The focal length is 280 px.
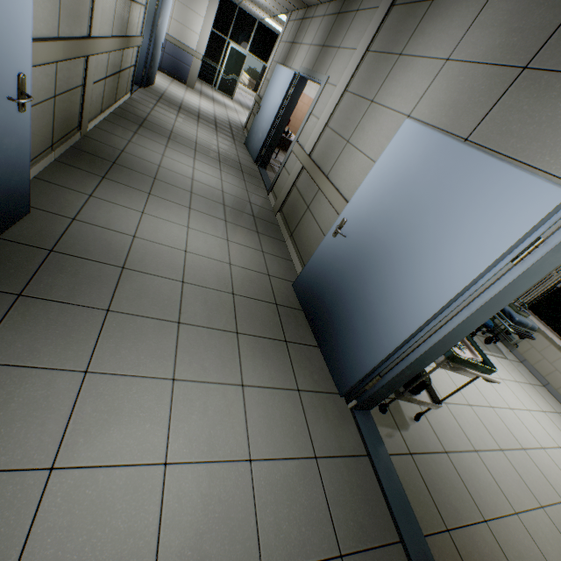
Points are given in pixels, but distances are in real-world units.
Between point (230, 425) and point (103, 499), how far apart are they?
731 mm

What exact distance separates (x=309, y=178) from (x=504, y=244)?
306cm

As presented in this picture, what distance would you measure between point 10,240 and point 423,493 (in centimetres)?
365

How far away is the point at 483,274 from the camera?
1716 mm

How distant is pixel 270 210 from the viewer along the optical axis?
16.6ft

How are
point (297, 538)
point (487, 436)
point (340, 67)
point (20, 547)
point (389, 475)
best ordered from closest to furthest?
point (20, 547), point (297, 538), point (389, 475), point (487, 436), point (340, 67)

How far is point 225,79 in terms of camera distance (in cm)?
1313

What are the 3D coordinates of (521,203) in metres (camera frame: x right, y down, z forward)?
(1.36, -0.43, 1.58)

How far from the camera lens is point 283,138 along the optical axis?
6.78m

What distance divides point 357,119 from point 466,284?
2.69 meters

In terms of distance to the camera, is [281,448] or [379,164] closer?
[281,448]

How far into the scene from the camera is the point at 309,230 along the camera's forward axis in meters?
3.85

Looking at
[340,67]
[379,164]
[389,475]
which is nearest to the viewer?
[389,475]

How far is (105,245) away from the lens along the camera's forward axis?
2484 mm

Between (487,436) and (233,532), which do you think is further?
(487,436)

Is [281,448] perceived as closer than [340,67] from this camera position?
Yes

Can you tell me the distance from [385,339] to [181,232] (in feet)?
7.93

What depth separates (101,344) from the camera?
182 centimetres

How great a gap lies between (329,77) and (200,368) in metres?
4.82

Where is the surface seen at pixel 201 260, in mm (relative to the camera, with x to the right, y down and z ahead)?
(-845, -210, 2988)

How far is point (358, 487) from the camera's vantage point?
1938 millimetres

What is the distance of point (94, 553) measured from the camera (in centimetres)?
116

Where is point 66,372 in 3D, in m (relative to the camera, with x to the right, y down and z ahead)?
(-1.22, 0.53, 1.60)
